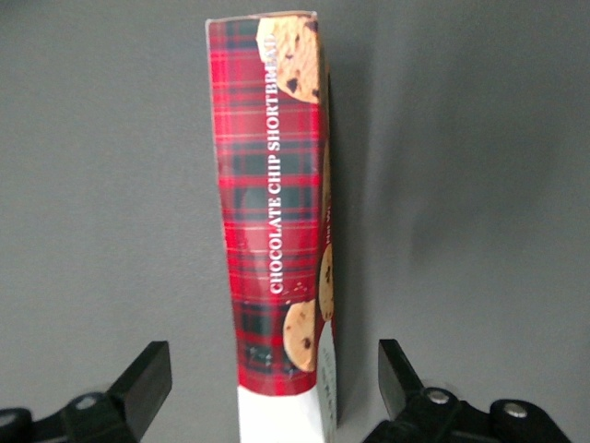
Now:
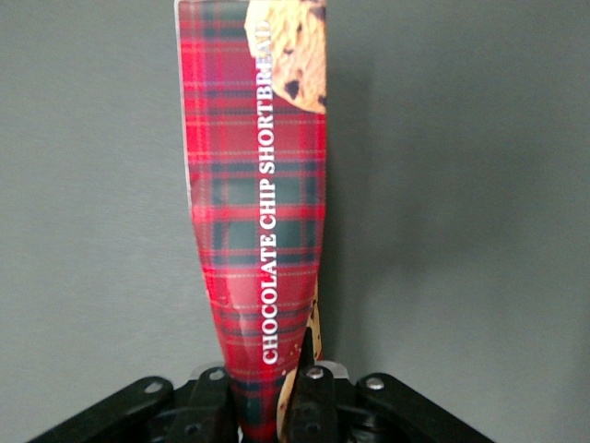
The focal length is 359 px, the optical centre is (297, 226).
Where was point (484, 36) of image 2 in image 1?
[466, 18]
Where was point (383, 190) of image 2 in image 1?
[382, 157]
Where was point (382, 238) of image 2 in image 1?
[382, 198]
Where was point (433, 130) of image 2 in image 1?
[424, 103]
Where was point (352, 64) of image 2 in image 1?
[352, 50]
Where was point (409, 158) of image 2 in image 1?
[404, 128]
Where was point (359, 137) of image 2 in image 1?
[360, 112]
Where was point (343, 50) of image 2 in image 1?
[344, 38]
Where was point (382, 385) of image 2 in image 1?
on the gripper
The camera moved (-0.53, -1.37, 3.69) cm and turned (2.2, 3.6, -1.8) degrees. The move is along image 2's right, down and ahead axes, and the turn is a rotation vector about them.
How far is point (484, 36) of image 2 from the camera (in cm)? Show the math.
Match in image 1: (466, 18)
Lens distortion: small
With the camera's turn undone = (466, 18) rotated by (-2.2, -3.6, 1.8) degrees = (442, 46)
Parallax in x = 442 - 484 = -42 px
Pixels from centre = 442 - 297 = 145 px
Depth = (focal length × move right - pixels from centre × move ahead) / parallax = (359 × (-0.53) - 145 × 3.69) / (-42) = (-190.27 - 535.05) / (-42) = -725.32 / (-42) = 17.3 cm
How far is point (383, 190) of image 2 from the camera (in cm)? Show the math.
Match in image 1: (382, 157)
Lens distortion: small
With the camera's turn undone = (382, 157) rotated by (-2.2, -3.6, 1.8) degrees = (360, 174)
Parallax in x = 360 - 383 = -23 px
Pixels from centre = 360 - 297 = 63 px
Depth = (focal length × move right - pixels from centre × move ahead) / parallax = (359 × (-0.53) - 63 × 3.69) / (-23) = (-190.27 - 232.47) / (-23) = -422.74 / (-23) = 18.4 cm
